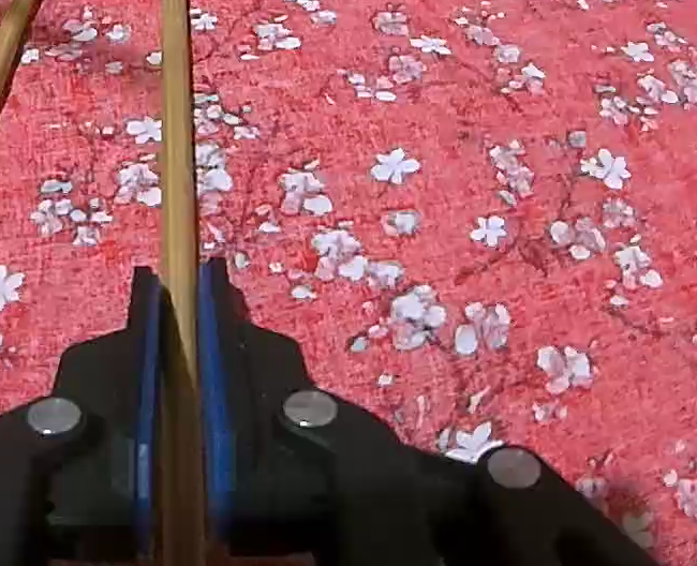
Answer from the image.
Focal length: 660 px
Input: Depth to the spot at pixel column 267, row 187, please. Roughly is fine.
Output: Roughly 6 inches
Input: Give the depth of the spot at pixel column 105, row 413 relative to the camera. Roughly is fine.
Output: Roughly 3 inches
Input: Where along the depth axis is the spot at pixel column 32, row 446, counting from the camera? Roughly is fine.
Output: Roughly 3 inches
